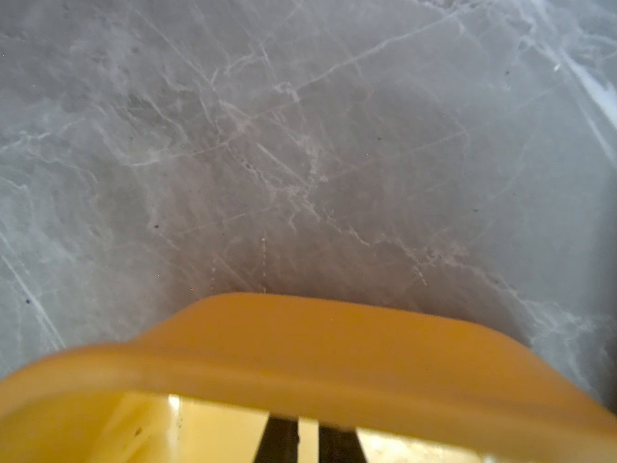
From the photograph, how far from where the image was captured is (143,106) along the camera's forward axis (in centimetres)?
11.2

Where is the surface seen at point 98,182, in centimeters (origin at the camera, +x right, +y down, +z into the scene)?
(-8.1, -1.8, 12.0)

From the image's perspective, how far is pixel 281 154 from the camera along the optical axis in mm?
107

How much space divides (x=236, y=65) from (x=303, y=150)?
0.119ft

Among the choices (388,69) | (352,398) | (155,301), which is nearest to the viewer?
(352,398)

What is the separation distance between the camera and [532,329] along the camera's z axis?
0.336 ft

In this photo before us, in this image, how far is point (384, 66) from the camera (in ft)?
0.319

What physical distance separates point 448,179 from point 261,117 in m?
0.065

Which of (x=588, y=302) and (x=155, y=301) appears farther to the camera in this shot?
(x=155, y=301)

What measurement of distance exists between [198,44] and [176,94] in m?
0.018

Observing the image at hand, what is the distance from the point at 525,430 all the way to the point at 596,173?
0.088 meters

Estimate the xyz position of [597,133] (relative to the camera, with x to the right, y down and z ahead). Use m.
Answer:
(0.087, -0.028, 0.091)

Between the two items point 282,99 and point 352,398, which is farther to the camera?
point 282,99

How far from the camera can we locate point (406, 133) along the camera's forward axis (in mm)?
99

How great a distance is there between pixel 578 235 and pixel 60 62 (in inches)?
7.45

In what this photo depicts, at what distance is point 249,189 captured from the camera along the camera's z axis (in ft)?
0.363

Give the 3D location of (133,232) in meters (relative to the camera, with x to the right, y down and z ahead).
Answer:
(-0.068, 0.000, 0.120)

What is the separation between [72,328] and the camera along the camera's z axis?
132 millimetres

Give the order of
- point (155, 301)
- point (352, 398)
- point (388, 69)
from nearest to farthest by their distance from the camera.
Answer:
1. point (352, 398)
2. point (388, 69)
3. point (155, 301)

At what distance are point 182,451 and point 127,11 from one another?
157mm

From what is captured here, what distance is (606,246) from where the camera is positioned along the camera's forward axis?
9.5 centimetres

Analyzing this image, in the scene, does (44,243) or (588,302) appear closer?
(588,302)

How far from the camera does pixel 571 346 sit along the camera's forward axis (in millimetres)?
101
